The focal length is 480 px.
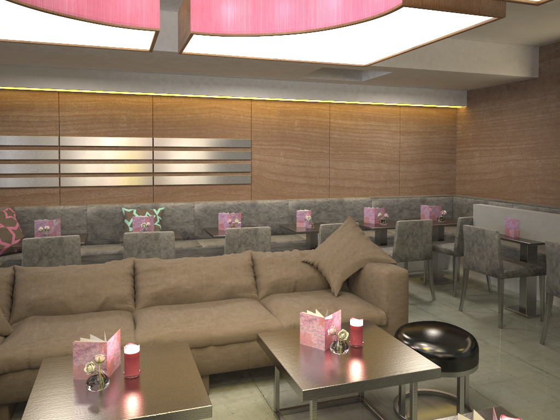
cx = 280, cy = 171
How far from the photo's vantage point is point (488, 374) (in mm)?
2973

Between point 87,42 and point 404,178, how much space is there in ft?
14.9

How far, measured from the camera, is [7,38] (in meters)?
2.33

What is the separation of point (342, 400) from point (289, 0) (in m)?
2.07

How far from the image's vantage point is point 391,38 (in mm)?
2302

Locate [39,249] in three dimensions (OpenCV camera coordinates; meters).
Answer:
(-1.71, 0.55, 3.42)

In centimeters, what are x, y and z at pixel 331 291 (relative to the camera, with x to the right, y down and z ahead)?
(35, 83, 334)

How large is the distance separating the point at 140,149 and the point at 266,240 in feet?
6.26

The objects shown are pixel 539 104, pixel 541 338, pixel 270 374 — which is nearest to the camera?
pixel 270 374

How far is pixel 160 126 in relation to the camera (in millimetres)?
5124

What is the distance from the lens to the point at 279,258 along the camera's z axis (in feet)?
11.0

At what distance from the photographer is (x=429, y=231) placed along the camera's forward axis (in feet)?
14.6

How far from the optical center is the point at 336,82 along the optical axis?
5464 millimetres

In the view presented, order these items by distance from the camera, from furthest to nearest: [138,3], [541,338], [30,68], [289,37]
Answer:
[30,68] → [541,338] → [289,37] → [138,3]

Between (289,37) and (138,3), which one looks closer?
(138,3)

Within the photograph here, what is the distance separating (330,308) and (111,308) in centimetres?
133

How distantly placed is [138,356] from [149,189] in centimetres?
322

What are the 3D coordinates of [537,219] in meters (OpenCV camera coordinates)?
(2.10, 0.38, 3.94)

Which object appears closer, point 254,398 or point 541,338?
point 254,398

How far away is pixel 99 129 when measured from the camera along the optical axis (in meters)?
4.93

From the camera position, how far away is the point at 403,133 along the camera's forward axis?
608 centimetres

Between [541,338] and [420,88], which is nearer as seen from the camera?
[541,338]

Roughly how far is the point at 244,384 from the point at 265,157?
9.89 feet
